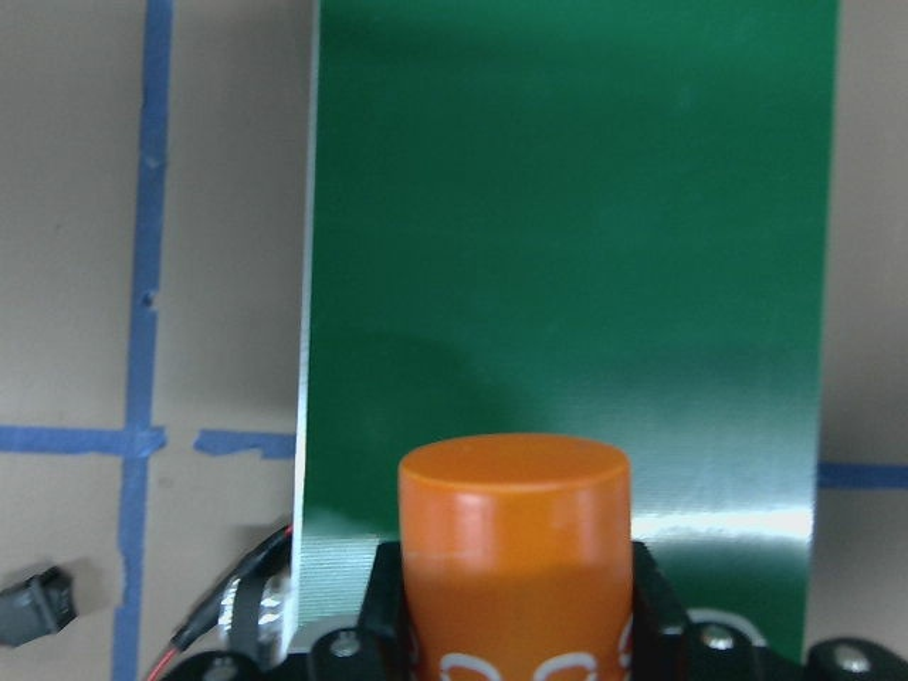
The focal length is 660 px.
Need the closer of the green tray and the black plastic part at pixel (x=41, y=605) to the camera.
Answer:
The green tray
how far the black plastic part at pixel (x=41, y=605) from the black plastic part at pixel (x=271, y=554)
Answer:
~8.4 cm
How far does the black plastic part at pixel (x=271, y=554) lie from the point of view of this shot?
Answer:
~23.6 cm
